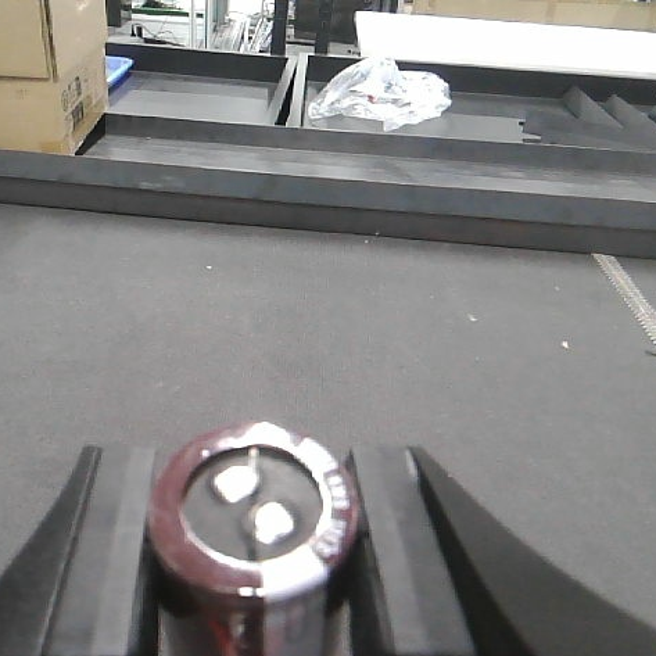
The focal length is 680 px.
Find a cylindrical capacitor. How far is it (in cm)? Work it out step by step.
Location: (254, 505)
Edges: (153, 544), (352, 544)
Size in pixels = 352 − 153 = 199 px
Real size ≈ 2.6 cm
Depth = focal length × real size / size in pixels = 680 × 2.6 / 199 = 8.9 cm
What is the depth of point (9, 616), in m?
0.076
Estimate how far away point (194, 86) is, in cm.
167.7
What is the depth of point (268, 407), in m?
0.619
